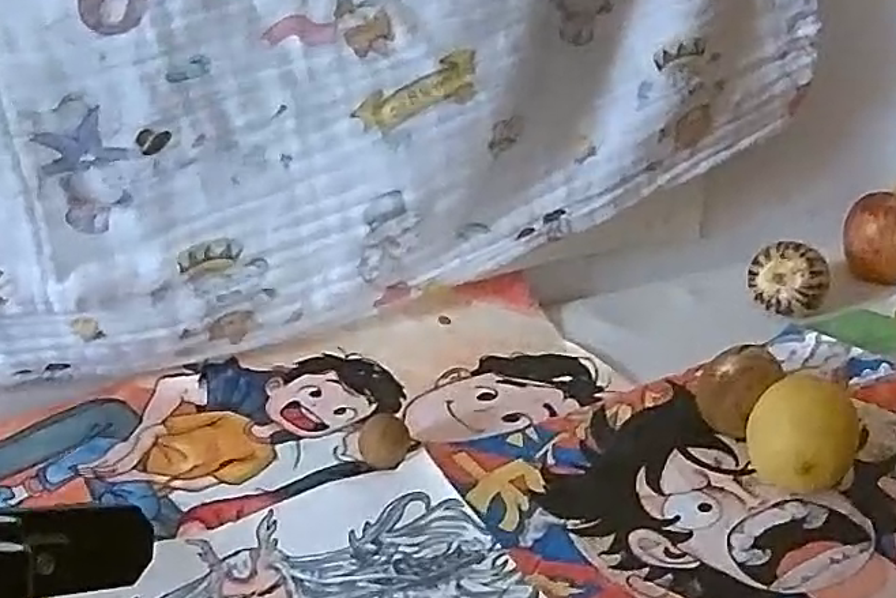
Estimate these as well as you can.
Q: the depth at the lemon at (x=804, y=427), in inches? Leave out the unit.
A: 18.2
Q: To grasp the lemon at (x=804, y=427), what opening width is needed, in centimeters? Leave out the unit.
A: 5.6
